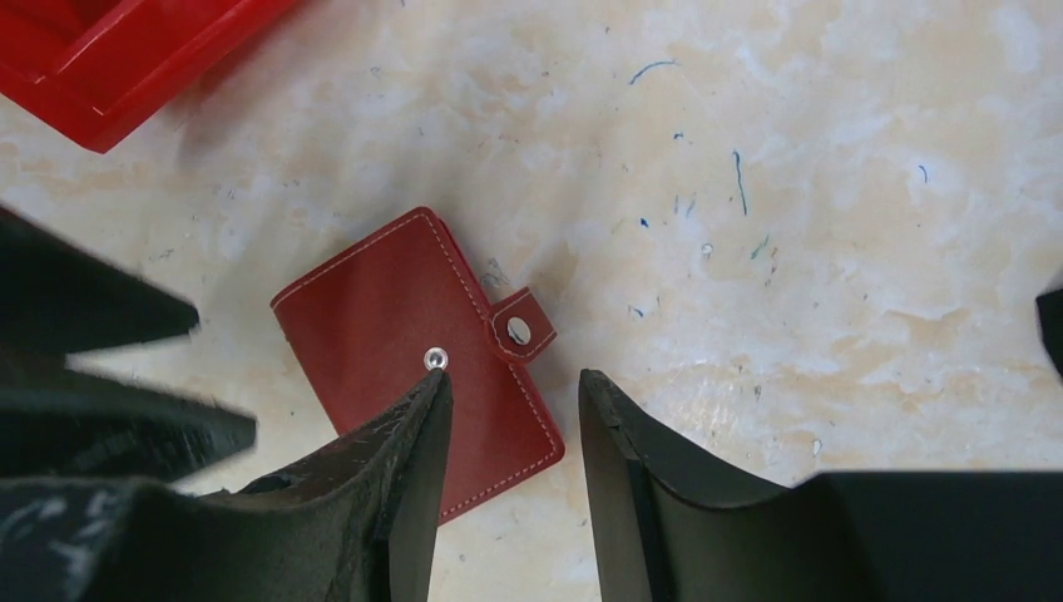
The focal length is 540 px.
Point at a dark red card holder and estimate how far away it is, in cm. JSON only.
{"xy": [389, 306], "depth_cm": 19.9}
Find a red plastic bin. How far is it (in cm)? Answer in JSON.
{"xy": [100, 57], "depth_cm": 18.3}
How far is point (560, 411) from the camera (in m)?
0.212
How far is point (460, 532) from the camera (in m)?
0.216
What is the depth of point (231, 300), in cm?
22.4
